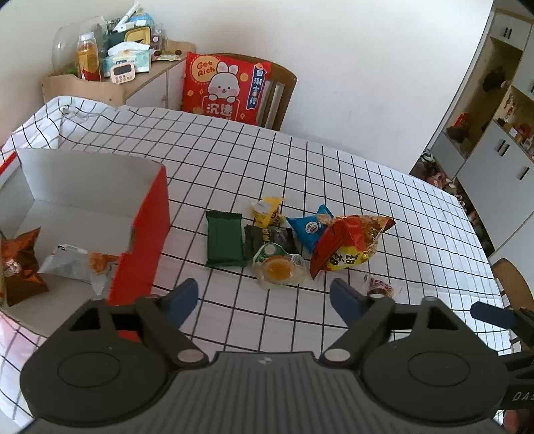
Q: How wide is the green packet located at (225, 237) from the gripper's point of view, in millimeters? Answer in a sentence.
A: A gripper closing on the green packet located at (225, 237) needs an opening of about 46 millimeters.
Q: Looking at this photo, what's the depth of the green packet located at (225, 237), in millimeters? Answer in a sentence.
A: From where the picture was taken, the green packet located at (225, 237) is about 332 millimeters away.
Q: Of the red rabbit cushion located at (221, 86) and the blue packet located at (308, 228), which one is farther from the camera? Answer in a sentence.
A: Comparing how far the blue packet located at (308, 228) and the red rabbit cushion located at (221, 86) are from the camera, the farther is the red rabbit cushion.
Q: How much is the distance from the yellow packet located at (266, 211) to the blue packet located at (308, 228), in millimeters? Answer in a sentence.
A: The segment joining the yellow packet located at (266, 211) and the blue packet located at (308, 228) has a length of 63 millimeters.
